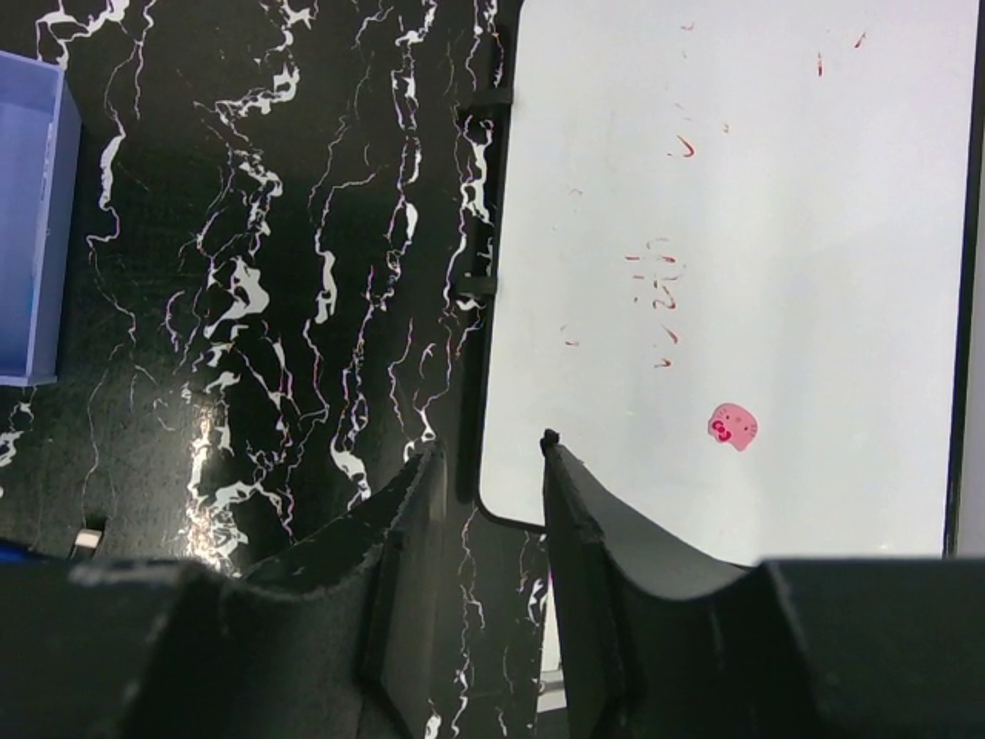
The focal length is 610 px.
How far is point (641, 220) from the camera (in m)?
0.410
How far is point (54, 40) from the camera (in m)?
0.369
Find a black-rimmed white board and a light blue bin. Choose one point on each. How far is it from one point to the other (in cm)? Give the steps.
Black-rimmed white board: at (727, 319), depth ≈ 37.8 cm
Light blue bin: at (39, 114), depth ≈ 36.2 cm
Gap in the image plane ≈ 44.0 cm
Depth gap = 37.8 − 36.2 = 1.6 cm
Total distance = √(gap in the image plane² + depth gap²) = √(44.0² + 1.6²) = 44.0 cm
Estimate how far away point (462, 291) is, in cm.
46.2
